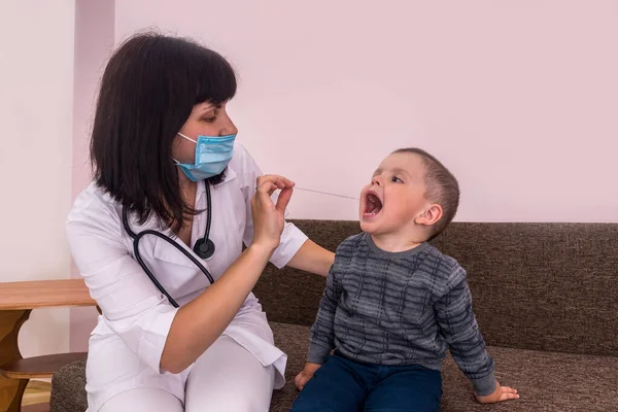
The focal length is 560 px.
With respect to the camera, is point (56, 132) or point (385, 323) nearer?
point (385, 323)

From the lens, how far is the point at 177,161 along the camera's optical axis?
1.27 meters

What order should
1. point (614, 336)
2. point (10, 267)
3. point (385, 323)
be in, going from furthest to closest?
point (10, 267) → point (614, 336) → point (385, 323)

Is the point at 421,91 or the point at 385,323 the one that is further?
the point at 421,91

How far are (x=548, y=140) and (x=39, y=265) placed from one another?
242cm

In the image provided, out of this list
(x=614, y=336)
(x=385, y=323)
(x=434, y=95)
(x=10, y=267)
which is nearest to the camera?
(x=385, y=323)

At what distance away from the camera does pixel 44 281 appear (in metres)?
2.57

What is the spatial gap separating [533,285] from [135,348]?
1162 millimetres

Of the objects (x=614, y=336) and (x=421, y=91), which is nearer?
(x=614, y=336)

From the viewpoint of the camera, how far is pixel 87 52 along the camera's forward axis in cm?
298

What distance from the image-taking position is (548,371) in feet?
4.71

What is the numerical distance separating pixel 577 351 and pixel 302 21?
5.05 feet

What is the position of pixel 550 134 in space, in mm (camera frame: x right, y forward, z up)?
(778, 1806, 231)

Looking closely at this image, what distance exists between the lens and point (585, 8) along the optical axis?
1.75 metres

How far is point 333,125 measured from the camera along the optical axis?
217 cm

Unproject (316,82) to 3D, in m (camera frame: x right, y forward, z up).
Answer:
(0.03, 2.22, 0.49)

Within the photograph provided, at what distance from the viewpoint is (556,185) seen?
71.0 inches

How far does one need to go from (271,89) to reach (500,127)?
3.11 ft

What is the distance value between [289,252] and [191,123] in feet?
1.48

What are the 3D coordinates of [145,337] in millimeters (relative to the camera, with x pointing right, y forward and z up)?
(-316, 1085, -254)

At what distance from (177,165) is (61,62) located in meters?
2.01

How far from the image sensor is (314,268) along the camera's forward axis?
4.91ft

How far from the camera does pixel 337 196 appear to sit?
216 centimetres
